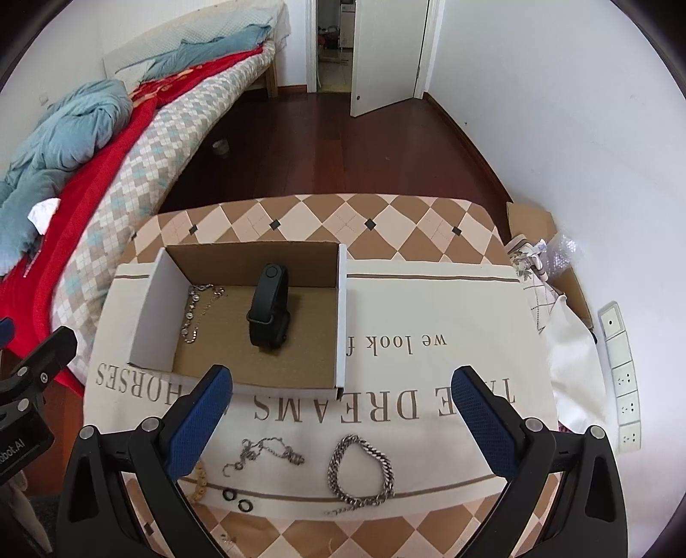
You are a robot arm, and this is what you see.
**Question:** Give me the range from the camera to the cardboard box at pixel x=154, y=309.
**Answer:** 20.3 cm

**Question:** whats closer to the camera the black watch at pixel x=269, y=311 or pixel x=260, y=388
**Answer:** pixel x=260, y=388

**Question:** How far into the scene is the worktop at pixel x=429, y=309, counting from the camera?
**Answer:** 27.3 cm

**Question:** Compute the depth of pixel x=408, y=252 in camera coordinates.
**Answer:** 31.0 cm

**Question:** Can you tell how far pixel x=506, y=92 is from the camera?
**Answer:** 77.5 cm

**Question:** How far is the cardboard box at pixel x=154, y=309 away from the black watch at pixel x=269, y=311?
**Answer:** 11.6 cm

